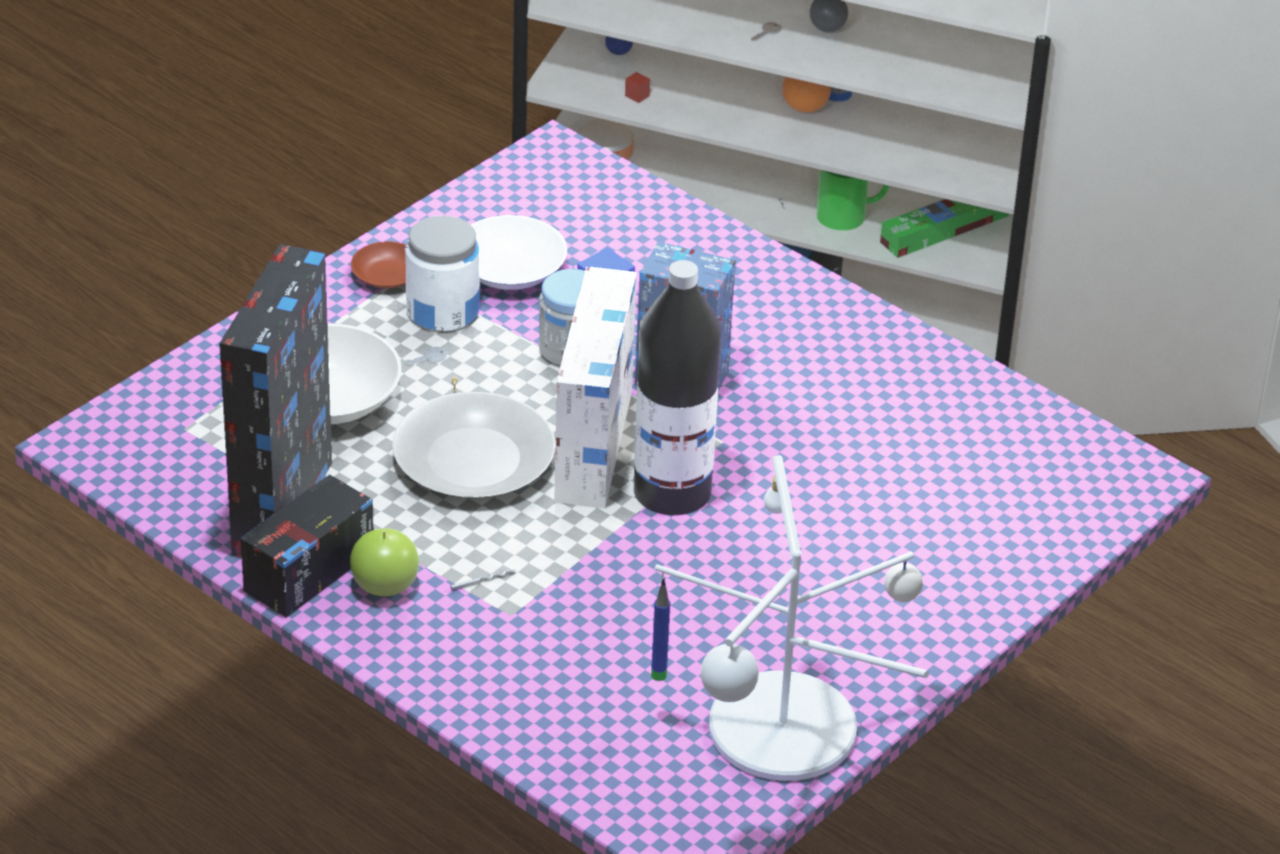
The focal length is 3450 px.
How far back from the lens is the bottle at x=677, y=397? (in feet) 12.2 ft.
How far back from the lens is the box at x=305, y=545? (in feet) 12.0 ft.
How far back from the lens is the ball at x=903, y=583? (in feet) 11.5 ft.
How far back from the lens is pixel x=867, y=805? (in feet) 15.2 ft.
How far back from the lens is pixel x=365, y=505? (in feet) 12.2 ft.
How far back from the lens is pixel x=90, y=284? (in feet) 17.9 ft.
